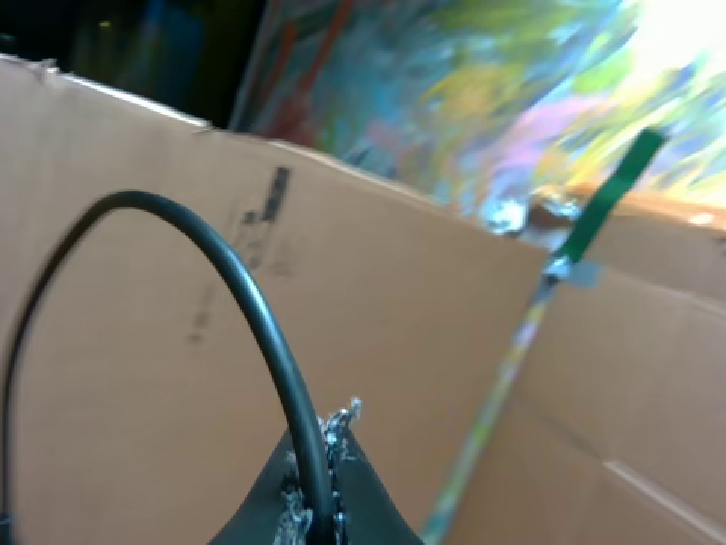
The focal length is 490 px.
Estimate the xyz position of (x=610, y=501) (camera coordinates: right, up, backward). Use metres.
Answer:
(0.418, -0.389, -0.862)

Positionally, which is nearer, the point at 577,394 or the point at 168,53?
the point at 577,394

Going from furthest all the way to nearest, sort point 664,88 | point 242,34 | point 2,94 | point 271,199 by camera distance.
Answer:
point 242,34 > point 664,88 > point 271,199 > point 2,94

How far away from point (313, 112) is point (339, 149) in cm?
24.8

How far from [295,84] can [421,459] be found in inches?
57.17

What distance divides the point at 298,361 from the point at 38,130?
1.355ft

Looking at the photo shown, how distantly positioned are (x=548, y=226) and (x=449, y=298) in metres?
0.325

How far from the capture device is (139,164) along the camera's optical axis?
0.465 meters

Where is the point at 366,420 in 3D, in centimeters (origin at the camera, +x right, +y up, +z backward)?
(0.5, -24.2, -81.0)

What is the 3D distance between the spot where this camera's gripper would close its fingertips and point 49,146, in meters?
0.441

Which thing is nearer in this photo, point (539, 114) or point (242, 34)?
point (539, 114)

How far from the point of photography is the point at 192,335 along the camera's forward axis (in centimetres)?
56.3

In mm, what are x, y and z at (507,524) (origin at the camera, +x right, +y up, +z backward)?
(280, -491, -977)

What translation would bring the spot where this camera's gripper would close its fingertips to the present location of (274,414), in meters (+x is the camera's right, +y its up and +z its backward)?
(-0.117, -0.165, -0.590)

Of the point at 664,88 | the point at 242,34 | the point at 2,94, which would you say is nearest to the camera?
the point at 2,94

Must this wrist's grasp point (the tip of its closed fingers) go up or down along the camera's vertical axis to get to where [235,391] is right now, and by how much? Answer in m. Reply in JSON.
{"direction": "down", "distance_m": 0.121}

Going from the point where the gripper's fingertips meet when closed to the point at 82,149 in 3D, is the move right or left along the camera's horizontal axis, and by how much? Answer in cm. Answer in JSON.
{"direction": "left", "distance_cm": 24.8}

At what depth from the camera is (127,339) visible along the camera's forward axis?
51.6 centimetres

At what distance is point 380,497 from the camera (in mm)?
65

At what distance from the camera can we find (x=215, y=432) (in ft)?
2.071

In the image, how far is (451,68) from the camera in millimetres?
1282

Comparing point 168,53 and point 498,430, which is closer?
point 498,430

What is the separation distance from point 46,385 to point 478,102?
1082mm

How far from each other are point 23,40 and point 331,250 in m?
1.914

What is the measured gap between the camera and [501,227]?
1094 millimetres

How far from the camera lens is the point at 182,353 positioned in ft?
1.845

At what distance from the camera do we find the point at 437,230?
757mm
